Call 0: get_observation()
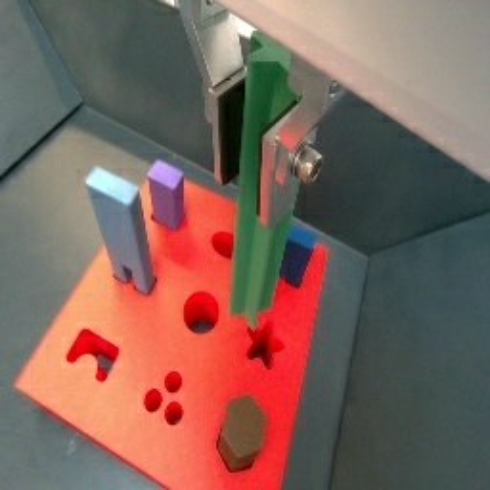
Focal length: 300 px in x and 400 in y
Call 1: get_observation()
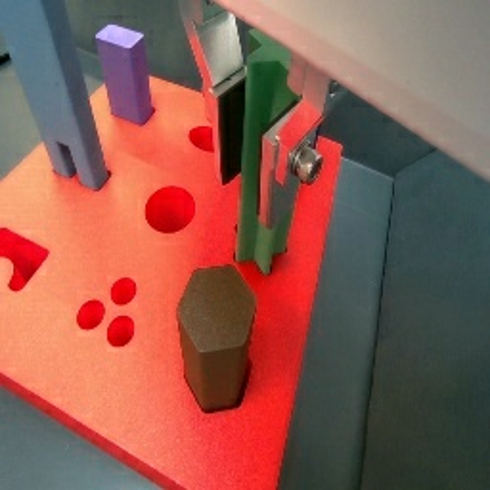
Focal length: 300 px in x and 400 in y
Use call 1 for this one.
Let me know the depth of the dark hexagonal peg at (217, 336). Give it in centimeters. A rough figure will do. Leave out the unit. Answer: 11
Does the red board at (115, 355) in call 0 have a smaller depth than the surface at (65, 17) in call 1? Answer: no
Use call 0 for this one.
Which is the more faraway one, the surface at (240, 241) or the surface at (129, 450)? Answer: surface at (129, 450)
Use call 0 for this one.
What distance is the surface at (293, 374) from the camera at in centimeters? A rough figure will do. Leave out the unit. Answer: 28
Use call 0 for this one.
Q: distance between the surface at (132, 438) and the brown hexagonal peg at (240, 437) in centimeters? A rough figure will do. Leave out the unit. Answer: 10
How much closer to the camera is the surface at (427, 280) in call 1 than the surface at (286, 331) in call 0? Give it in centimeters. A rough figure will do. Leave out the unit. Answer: 8
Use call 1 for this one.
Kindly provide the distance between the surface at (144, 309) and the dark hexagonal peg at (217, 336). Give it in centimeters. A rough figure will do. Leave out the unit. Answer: 8
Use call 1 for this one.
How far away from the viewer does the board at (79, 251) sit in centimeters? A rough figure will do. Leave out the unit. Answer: 19
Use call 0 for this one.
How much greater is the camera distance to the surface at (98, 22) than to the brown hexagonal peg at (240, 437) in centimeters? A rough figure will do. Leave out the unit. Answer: 21
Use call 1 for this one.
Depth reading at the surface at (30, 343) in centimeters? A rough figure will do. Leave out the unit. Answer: 16
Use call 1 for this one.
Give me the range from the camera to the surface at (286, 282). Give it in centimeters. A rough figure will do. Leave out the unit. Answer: 19
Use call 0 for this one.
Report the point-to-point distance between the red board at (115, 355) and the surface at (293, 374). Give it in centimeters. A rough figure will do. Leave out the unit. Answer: 17
